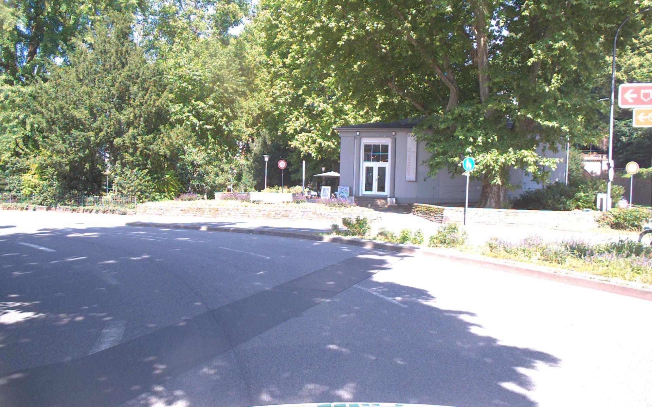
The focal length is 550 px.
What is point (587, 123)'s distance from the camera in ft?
96.9

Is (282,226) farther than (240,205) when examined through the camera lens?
No

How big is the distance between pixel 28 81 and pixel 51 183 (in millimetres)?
7695

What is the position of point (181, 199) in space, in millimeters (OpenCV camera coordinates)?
(-8643, -27, 31724)

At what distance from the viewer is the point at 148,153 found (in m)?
31.3

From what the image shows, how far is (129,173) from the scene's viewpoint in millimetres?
31375

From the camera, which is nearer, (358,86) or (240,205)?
(240,205)

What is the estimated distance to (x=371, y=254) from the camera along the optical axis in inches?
538

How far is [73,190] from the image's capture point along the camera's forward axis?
116ft

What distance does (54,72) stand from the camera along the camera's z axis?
29.4 meters

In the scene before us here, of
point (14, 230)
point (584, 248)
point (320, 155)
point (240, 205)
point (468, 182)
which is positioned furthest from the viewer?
point (320, 155)

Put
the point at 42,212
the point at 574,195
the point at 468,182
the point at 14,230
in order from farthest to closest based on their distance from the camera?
the point at 468,182 → the point at 42,212 → the point at 574,195 → the point at 14,230

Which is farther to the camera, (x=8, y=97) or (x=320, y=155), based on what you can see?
(x=320, y=155)

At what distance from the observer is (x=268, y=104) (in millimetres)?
53534

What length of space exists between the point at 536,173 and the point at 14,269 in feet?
83.0

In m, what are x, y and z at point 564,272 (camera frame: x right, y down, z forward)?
(4.27, 1.26, 10.02)

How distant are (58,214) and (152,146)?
682 centimetres

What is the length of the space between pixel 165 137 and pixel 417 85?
1703 centimetres

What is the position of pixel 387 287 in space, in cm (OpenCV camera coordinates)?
(96, 141, 932)

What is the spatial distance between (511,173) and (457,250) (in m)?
24.3

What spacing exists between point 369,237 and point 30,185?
26611 millimetres

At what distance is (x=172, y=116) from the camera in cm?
3371

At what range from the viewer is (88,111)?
96.9ft
